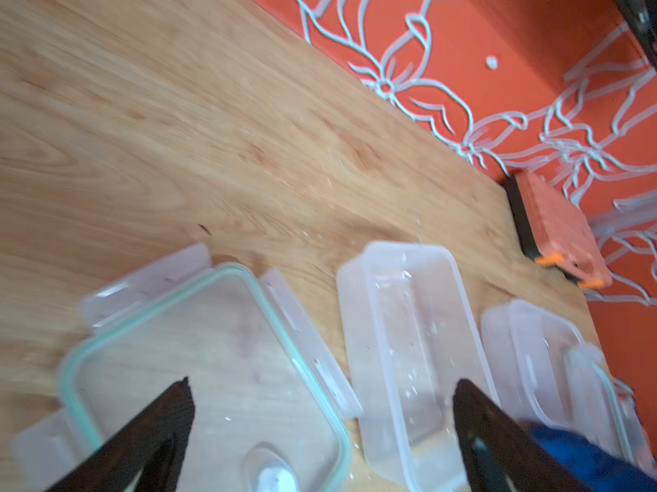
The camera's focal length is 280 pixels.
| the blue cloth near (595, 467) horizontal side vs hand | right |
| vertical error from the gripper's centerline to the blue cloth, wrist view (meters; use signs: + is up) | -0.257 |
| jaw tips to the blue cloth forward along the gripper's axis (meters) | 0.099 |
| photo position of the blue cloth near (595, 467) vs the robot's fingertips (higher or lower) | lower |
